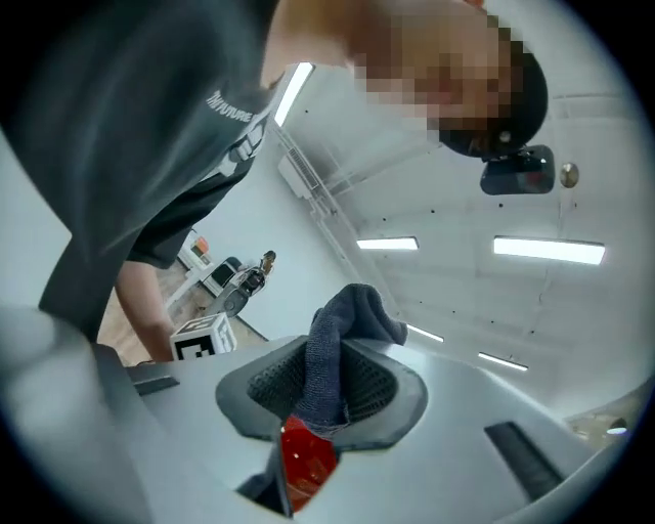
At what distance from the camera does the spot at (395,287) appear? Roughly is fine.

Around 4.6 metres.

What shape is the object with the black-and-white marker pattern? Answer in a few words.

A cube

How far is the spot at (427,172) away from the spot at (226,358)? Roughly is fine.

Around 2.7 metres.

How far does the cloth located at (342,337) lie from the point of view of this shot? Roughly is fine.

Around 0.1 metres.

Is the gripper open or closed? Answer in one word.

Closed

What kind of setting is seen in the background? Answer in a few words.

A white-walled indoor room

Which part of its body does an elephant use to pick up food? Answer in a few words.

Its trunk

